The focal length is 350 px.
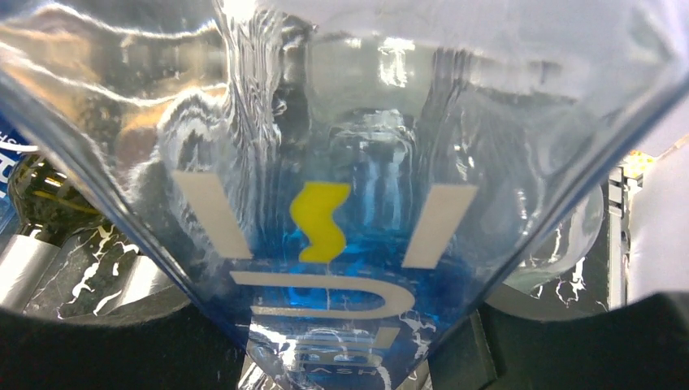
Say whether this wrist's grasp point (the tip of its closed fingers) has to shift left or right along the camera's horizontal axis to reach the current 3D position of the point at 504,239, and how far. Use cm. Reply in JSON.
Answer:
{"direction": "right", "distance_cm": 2.7}

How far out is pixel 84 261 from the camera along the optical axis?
294 millimetres

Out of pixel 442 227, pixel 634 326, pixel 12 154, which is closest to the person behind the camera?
pixel 634 326

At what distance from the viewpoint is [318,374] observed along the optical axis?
105 mm

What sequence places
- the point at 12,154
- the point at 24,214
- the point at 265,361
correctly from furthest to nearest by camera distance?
the point at 12,154 > the point at 24,214 > the point at 265,361

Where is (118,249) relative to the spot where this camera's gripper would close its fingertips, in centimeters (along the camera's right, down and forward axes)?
(-19.3, 2.5, 15.1)

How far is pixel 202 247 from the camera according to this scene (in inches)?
2.38

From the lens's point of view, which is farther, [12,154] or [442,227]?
[12,154]

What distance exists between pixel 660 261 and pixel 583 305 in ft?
0.308

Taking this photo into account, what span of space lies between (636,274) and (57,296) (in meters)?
0.513

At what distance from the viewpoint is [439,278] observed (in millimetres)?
65

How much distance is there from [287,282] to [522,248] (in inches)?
1.65

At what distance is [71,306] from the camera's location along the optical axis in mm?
275

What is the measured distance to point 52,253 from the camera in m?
0.253

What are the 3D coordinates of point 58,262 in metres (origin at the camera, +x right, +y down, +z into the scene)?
(-0.240, 0.053, 0.292)

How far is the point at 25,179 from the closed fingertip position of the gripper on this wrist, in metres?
0.256

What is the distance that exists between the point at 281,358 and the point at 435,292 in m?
0.053

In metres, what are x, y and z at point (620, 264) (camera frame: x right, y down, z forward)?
(0.264, 0.063, 0.334)

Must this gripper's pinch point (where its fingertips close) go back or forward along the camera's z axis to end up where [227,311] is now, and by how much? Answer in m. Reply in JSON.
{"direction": "back", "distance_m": 0.077}

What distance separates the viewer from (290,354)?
9.4 cm

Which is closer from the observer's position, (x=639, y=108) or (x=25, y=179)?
(x=639, y=108)

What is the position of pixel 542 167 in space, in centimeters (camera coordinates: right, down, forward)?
(2.7, -0.4, 4.7)

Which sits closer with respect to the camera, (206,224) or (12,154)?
(206,224)

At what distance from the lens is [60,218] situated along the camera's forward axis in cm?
25.6

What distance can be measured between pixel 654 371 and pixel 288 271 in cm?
5.1

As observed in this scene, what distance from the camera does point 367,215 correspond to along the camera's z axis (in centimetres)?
5.4

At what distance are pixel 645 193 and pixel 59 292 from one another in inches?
22.06
